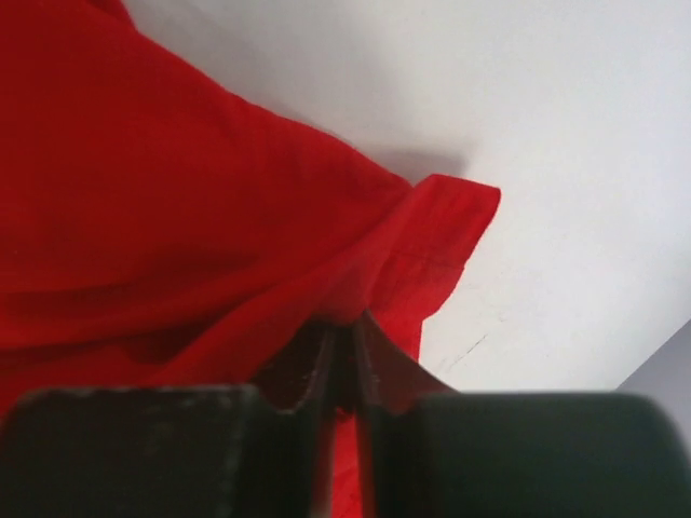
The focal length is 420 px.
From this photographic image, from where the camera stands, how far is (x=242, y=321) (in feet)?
0.371

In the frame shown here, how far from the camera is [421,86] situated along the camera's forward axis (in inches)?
4.88

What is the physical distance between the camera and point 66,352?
0.338 ft

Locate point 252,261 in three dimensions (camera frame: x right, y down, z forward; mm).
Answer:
(-26, -1, 116)

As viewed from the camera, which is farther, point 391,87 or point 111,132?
point 391,87

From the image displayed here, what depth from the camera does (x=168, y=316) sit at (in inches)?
4.25

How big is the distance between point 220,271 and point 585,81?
14.9cm

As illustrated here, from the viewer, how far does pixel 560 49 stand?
0.142m

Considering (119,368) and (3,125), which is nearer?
(3,125)

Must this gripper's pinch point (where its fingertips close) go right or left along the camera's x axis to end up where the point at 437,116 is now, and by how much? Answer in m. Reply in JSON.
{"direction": "right", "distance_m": 0.030}

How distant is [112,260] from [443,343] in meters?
0.156

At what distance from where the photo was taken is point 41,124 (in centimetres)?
7.8

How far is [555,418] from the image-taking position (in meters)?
0.032

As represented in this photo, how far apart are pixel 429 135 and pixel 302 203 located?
4.9 centimetres

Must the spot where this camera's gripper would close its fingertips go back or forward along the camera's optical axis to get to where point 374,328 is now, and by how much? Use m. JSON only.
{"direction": "back", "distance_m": 0.032}

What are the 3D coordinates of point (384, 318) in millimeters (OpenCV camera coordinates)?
(14, 20, 156)

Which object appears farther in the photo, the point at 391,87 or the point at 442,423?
the point at 391,87

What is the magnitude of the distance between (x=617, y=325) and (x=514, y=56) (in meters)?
0.263

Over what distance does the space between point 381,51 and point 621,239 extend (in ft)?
0.665

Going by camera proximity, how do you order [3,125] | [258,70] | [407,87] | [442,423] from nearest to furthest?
[442,423] → [3,125] → [258,70] → [407,87]

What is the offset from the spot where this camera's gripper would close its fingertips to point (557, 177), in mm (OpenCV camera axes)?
(92, -55, 30)

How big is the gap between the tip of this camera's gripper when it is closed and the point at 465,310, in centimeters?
7.8

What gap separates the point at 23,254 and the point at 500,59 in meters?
0.139

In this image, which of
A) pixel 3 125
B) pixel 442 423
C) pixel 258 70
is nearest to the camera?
pixel 442 423

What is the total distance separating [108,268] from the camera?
0.097 m

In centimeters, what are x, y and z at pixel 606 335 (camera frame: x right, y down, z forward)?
(19.7, 5.3, 31.8)

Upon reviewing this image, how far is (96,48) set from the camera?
7.7 cm
